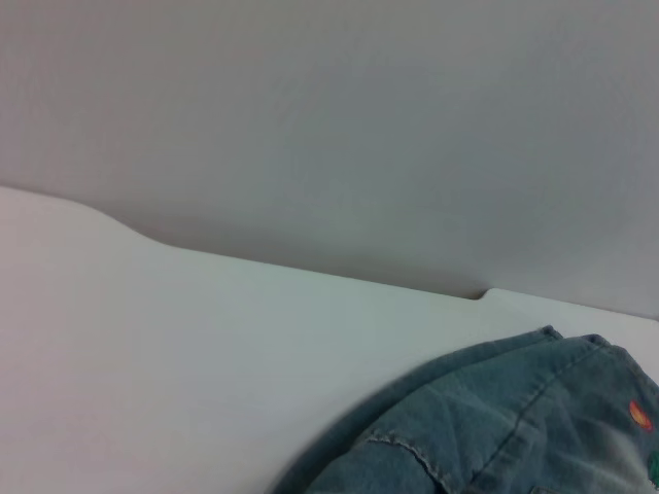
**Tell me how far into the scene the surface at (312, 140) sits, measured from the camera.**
approx. 37.6 cm

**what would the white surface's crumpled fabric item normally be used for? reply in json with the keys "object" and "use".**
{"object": "denim garment", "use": "wearing as clothing"}

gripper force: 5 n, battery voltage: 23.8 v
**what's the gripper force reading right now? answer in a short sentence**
the gripper force is 5 n.

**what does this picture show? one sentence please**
it shows a bunched-up piece of blue denim on a white surface with a plain grey background.

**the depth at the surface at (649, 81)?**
approx. 44.4 cm

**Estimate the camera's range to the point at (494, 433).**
approx. 38.2 cm

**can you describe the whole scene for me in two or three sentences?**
a piece of blue denim with visible stitching lies crumpled on a smooth white surface, towards the bottom right. there's a small orange-red patch of colour on the fabric near the right edge. behind the white surface is a plain grey, wall-like area.

